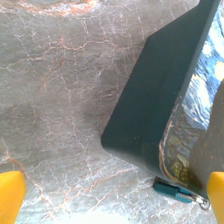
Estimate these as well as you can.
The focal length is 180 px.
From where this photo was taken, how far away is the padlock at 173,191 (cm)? about 15.3 centimeters
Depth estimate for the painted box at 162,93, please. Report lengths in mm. about 100 millimeters
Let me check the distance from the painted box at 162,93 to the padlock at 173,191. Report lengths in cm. about 9.7 centimeters
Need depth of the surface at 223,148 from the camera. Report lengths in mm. about 103 millimeters
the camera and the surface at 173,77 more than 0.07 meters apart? yes
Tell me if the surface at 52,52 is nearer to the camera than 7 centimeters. no
